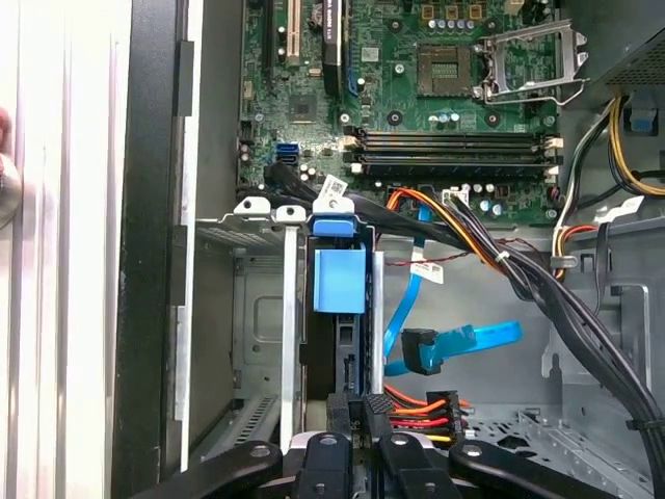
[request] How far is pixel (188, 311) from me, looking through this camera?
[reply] About 0.163 meters from the camera.
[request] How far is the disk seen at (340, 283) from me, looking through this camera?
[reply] About 0.171 meters from the camera.
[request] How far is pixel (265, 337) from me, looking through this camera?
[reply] About 0.325 meters from the camera.
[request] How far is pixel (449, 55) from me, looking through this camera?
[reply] About 0.317 meters from the camera.
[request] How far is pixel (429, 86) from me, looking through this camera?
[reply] About 0.317 meters from the camera.
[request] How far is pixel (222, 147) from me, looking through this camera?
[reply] About 0.264 meters from the camera.
